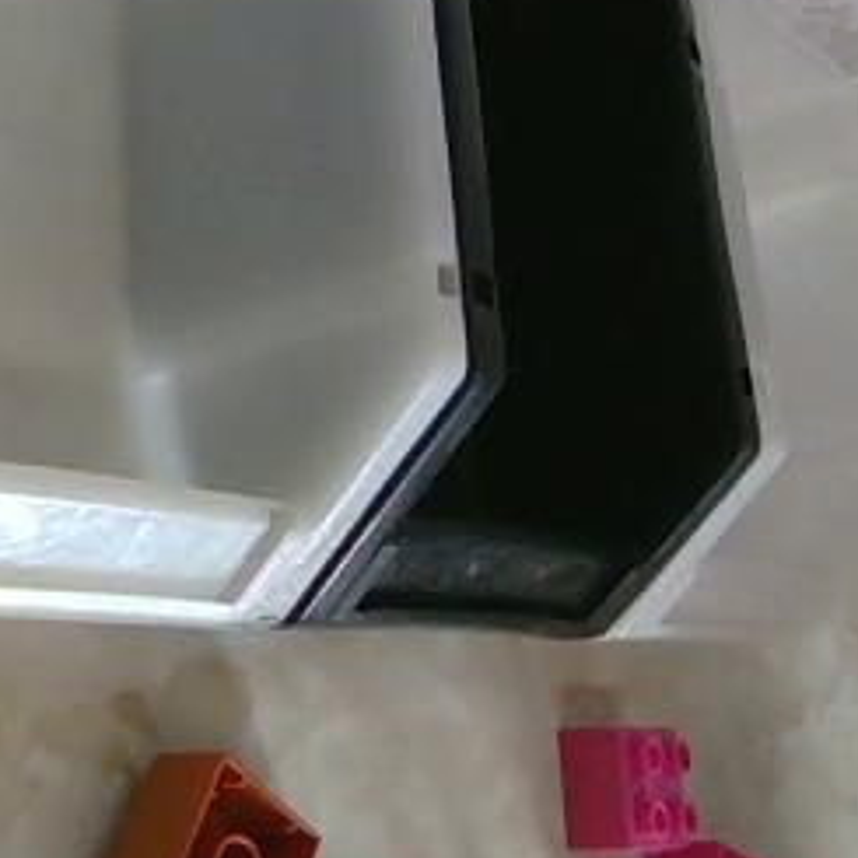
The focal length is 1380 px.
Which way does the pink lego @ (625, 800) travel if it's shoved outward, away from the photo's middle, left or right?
Right.
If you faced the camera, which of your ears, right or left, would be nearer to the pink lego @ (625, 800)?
Left.
